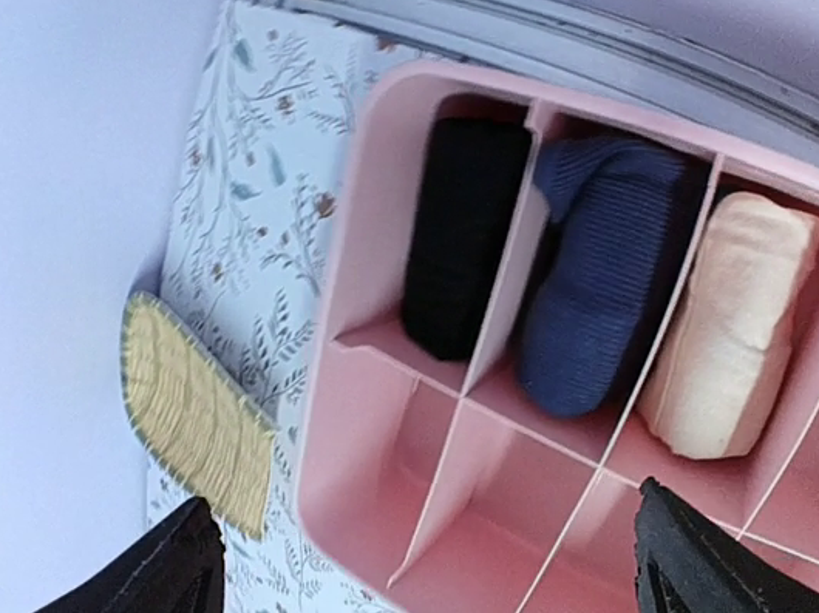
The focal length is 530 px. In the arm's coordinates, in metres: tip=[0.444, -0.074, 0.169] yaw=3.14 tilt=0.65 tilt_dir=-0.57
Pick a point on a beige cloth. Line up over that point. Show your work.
Beige cloth: at (716, 380)
Where the gripper would land: (580, 376)
Gap right in the image ≈ 0.049 m
Gap up in the image ≈ -0.002 m
Image right, in the arm's axes = (cos(yaw), sin(yaw)) = (cos(3.14), sin(3.14)) = (-1.000, 0.002)
Image up, in the arm's axes = (-sin(yaw), cos(yaw)) = (-0.002, -1.000)
Move = gap right × image right + gap up × image up = 0.049 × (-1.000, 0.002) + (-0.002) × (-0.002, -1.000) = (-0.049, 0.002) m
Goal = tip + move = (0.444, -0.074) + (-0.049, 0.002) = (0.395, -0.072) m
Distance to move = √((-0.049)² + 0.002²) = 0.049 m
Lined up before moving (within 0.02 m)? 0.049 ≥ 0.02, so no
